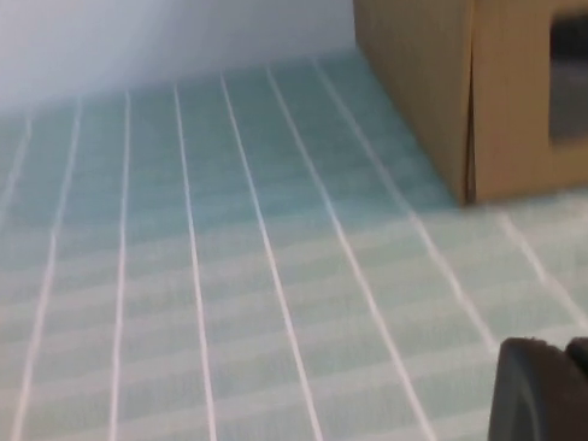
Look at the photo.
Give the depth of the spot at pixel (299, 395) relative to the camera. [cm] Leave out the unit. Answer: 29.3
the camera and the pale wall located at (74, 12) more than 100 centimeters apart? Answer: No
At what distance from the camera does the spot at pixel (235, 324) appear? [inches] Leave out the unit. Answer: 13.2
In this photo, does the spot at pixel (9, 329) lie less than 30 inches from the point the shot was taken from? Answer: Yes
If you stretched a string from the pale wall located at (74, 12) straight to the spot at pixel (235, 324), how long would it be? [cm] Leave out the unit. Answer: 36.0
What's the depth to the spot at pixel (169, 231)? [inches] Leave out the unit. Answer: 16.2
